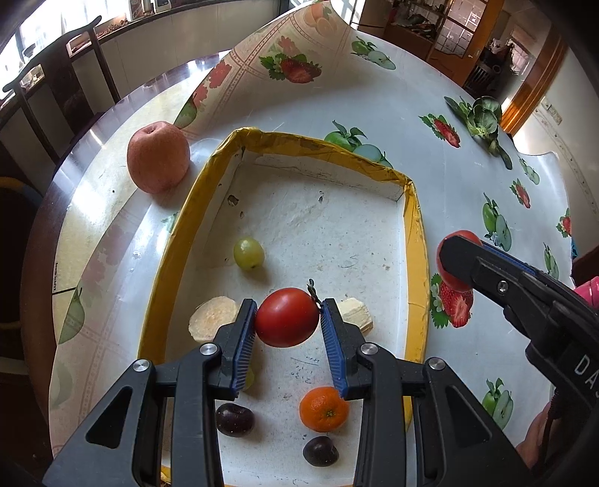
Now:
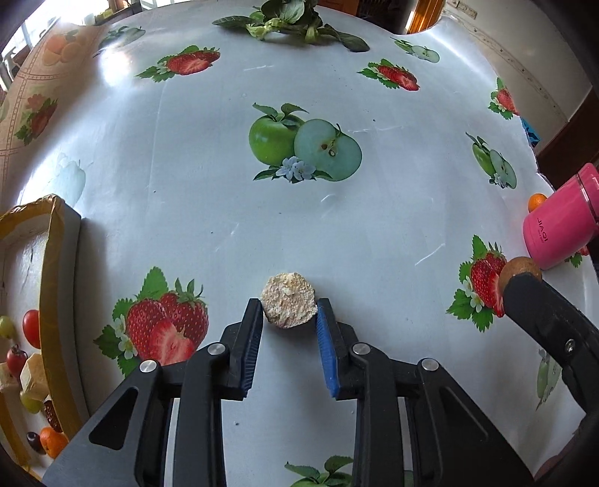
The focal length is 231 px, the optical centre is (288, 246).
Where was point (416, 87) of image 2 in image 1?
[529, 205]
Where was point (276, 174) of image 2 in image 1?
[490, 238]
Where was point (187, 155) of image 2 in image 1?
[462, 206]
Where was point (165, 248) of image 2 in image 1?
hidden
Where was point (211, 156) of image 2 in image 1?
[471, 214]
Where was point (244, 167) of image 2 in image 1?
[482, 228]
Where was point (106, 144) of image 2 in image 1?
[412, 160]
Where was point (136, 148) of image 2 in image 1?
[436, 181]
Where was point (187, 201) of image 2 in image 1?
hidden
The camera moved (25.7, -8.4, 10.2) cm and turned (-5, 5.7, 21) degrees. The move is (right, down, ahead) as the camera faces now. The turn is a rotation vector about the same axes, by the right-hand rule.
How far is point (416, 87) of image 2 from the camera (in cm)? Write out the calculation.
In image 1: (529, 205)
Lens distortion: too large to triangulate
Depth by eye ≈ 21.4 cm
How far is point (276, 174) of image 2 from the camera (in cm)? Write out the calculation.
In image 1: (490, 238)
Lens distortion: too large to triangulate
Depth by eye ≈ 16.3 cm
